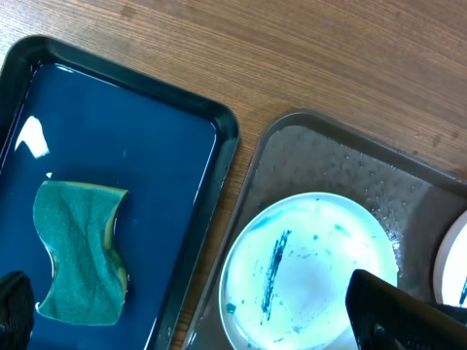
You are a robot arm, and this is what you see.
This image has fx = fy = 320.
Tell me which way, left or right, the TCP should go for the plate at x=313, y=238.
right

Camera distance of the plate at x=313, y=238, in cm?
31.7cm

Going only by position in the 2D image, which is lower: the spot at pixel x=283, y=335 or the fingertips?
the spot at pixel x=283, y=335

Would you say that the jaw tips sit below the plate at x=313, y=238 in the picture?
yes

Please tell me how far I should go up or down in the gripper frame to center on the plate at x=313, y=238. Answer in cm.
12.4cm down

